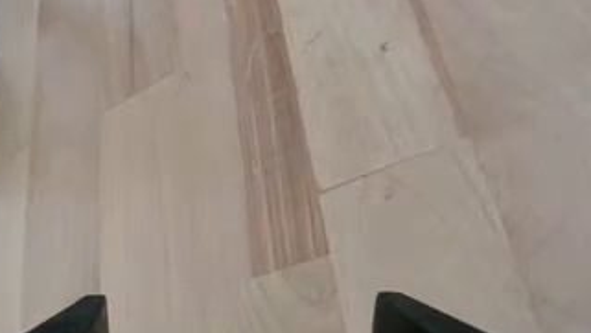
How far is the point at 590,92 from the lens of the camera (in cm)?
17.1

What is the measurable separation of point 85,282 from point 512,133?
6.21 inches

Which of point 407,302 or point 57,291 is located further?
point 57,291

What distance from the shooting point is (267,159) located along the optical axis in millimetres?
209

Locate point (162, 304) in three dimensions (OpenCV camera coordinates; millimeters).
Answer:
(-47, 49, 203)

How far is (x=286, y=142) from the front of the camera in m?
0.209

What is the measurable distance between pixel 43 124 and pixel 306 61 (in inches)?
5.63

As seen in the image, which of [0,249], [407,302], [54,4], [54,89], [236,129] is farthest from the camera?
[54,4]

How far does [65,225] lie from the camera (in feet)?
0.801

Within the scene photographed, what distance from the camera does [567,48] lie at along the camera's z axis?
0.179 m

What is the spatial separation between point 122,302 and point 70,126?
10.0cm

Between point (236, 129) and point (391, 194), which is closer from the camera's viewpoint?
point (391, 194)

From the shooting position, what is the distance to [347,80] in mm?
208

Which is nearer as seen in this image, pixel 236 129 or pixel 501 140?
pixel 501 140

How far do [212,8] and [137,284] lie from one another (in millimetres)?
121

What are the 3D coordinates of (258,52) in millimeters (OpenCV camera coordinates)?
(-15, -43, 233)

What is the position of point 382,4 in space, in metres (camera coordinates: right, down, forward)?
(0.027, -0.054, 0.215)

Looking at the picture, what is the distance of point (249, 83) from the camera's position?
228mm

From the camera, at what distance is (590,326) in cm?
14.7

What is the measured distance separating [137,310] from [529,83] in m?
0.143

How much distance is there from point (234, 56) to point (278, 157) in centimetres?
5.3

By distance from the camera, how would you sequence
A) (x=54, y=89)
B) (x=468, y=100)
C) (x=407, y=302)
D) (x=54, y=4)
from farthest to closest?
1. (x=54, y=4)
2. (x=54, y=89)
3. (x=468, y=100)
4. (x=407, y=302)

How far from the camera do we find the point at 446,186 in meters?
0.177
